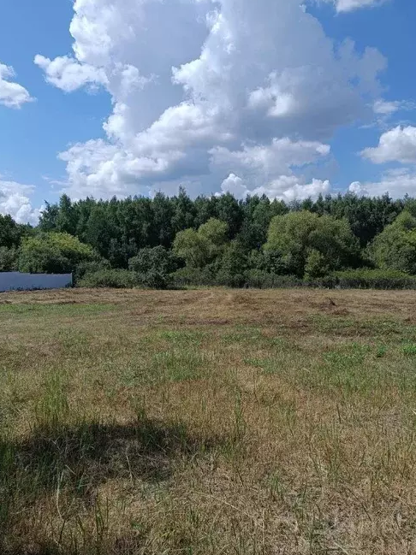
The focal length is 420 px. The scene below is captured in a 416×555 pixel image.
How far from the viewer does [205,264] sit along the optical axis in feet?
193

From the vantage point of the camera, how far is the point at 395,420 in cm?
493

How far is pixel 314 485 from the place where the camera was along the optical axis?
3.41m

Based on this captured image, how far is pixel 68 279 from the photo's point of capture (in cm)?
3884

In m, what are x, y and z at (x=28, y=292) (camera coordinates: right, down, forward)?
(-14.15, 1.16, 33.23)

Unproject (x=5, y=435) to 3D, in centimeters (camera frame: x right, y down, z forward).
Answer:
(-216, 170, 449)

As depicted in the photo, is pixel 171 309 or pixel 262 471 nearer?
pixel 262 471

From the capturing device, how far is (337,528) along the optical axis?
9.30ft

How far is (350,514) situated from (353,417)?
2.06 meters

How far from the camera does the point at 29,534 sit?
279 cm

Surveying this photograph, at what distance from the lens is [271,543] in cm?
267

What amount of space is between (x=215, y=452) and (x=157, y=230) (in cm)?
7561

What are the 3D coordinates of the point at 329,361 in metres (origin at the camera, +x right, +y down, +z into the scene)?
(2.56, 1.76, 8.69)

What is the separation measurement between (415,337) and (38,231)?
209ft

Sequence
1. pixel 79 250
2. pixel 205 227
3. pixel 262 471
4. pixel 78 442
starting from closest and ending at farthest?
pixel 262 471 → pixel 78 442 → pixel 79 250 → pixel 205 227

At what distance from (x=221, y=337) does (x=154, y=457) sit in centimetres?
844

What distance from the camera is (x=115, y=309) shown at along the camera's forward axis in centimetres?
2136

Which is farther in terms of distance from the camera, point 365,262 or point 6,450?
point 365,262

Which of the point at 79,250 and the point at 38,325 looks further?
the point at 79,250

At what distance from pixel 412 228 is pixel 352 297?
4451 centimetres

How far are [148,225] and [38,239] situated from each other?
1154 inches

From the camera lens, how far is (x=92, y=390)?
638 centimetres

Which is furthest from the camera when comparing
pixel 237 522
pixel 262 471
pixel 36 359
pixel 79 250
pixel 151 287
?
pixel 79 250
